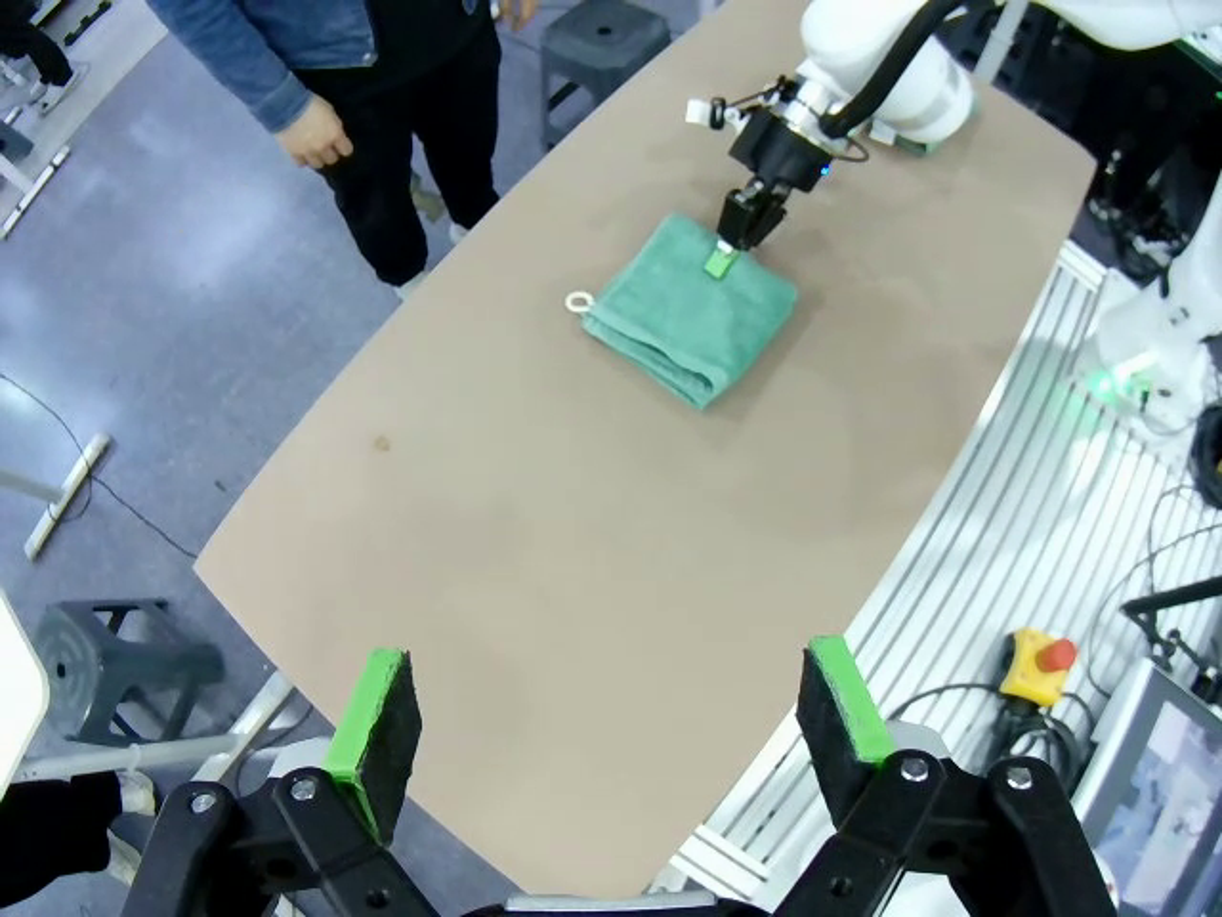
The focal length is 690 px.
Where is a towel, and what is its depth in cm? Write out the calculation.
Pixel: (694, 329)
Opposite edges: (630, 266), (758, 356)
Span in pixels = sqrt((758 - 630)^2 + (356 - 266)^2) = 156 px
Real span: about 17.2 cm
Depth = focal length * real span / span in pixels = 690 * 17.2 / 156 = 76.1 cm
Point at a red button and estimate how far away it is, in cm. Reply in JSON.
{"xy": [1058, 658], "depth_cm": 64.6}
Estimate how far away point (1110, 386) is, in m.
0.809
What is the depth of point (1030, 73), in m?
1.759
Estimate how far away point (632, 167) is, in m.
0.797
